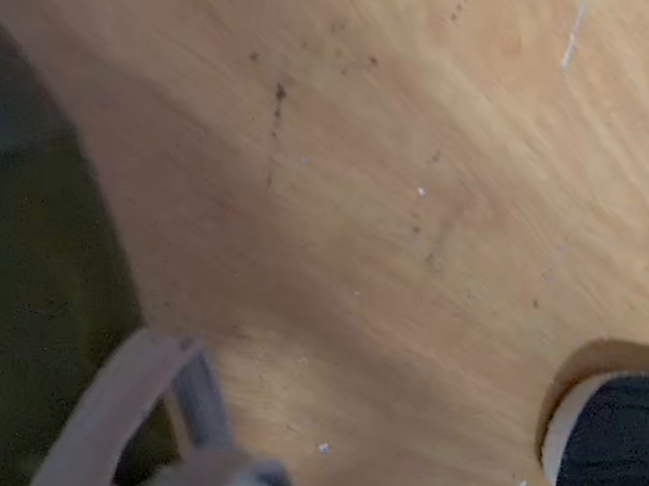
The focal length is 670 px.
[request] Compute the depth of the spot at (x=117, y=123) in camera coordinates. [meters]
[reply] 0.164 m from the camera.
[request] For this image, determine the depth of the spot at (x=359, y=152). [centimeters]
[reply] 22.6 cm from the camera.
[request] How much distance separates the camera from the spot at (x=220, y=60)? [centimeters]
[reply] Looks like 18.2 cm.
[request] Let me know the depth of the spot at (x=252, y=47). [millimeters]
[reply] That's 188 mm.
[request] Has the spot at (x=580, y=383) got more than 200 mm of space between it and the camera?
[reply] yep
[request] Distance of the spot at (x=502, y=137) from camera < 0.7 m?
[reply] yep
